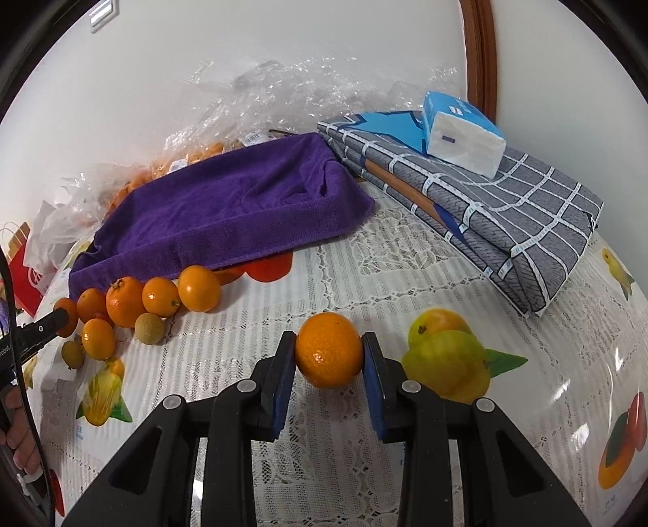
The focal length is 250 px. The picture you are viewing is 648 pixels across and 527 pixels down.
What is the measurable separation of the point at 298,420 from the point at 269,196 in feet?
0.710

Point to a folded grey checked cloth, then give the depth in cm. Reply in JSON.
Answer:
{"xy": [486, 207], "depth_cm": 15.1}

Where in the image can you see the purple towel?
(226, 215)

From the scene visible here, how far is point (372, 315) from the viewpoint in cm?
14.8

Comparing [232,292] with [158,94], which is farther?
[158,94]

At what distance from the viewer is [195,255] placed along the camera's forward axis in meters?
0.182

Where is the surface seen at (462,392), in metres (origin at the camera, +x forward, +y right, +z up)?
(0.103, 0.068, -0.059)

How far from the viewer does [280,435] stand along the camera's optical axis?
10.3cm

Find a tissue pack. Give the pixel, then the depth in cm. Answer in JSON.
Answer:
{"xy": [462, 136], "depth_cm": 20.6}

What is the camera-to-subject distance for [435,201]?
17.2cm

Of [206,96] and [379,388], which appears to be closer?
[379,388]

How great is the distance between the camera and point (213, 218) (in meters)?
0.245

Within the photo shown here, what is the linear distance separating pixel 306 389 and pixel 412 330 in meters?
0.068

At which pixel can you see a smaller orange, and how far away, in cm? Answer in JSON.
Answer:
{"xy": [328, 350], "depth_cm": 10.2}

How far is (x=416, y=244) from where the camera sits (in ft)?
0.606

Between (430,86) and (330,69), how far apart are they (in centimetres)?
21.6

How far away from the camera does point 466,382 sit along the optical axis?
10.7cm

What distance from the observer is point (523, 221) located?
15.9cm

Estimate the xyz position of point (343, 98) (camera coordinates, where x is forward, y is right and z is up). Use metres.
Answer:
(0.372, 0.027, 0.323)

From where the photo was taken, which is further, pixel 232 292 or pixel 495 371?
pixel 232 292

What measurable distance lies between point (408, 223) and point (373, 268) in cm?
6.0
